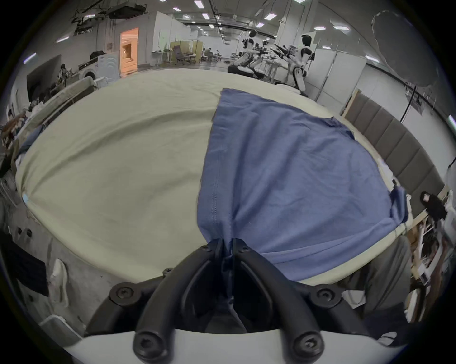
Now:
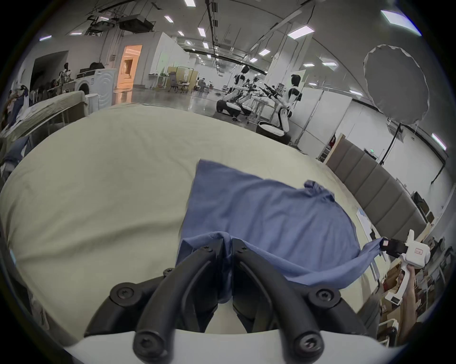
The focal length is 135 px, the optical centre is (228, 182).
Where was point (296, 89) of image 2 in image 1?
[308, 49]
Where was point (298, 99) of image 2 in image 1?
[312, 58]
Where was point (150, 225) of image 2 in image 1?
[187, 115]
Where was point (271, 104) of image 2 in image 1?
[285, 65]
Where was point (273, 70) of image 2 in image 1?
[282, 33]
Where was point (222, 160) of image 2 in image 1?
[245, 91]
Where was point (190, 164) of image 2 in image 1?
[216, 90]
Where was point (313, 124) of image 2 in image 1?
[329, 85]
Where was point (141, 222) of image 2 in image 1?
[178, 114]
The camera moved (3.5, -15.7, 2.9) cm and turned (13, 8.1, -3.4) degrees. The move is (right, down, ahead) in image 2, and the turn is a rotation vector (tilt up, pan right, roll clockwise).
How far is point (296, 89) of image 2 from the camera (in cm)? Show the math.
Match in image 1: (308, 49)
Lens distortion: too large to triangulate
Depth ≈ 186.7 cm
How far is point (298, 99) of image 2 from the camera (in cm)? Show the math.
Match in image 1: (312, 58)
Lens distortion: too large to triangulate
Depth ≈ 205.2 cm
